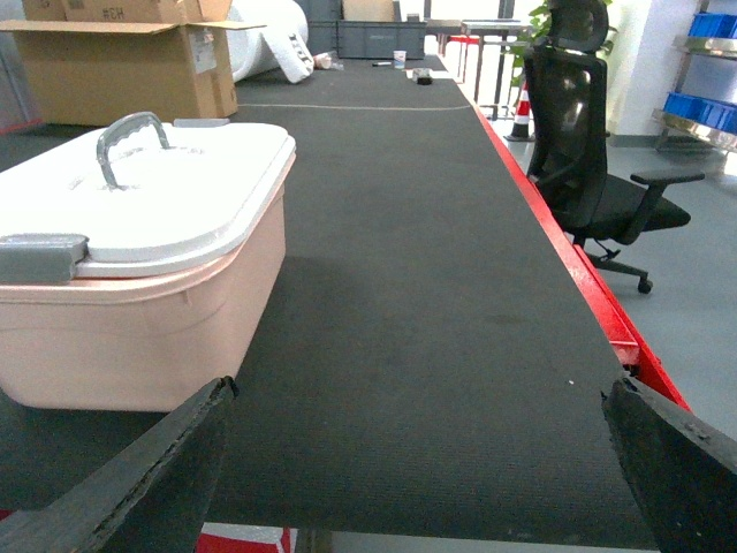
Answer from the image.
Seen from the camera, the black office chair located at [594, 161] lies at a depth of 156.5cm.
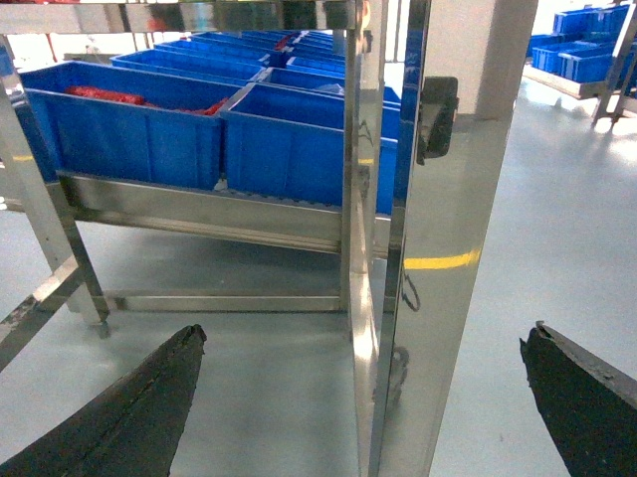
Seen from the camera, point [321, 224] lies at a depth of 87.8cm.
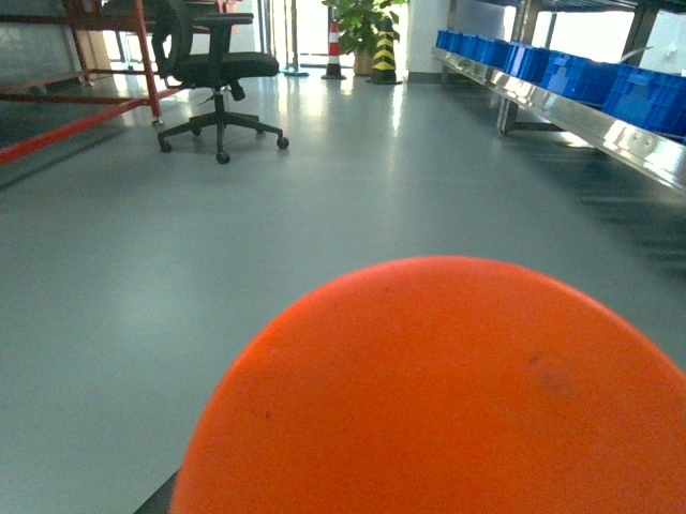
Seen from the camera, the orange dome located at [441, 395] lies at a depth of 7.7cm.
